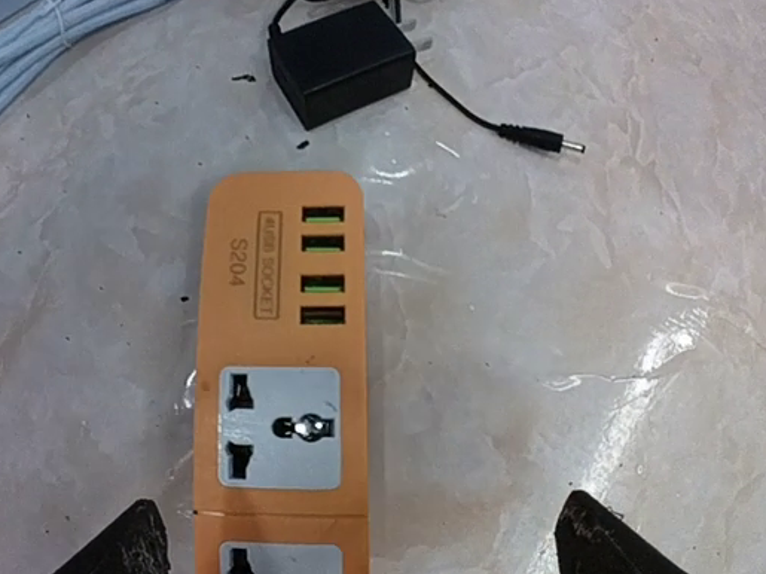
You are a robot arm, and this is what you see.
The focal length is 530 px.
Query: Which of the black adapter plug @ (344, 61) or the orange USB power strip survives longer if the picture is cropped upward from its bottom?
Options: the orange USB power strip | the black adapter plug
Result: the black adapter plug
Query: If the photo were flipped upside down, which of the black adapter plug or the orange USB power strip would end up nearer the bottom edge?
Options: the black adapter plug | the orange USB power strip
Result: the black adapter plug
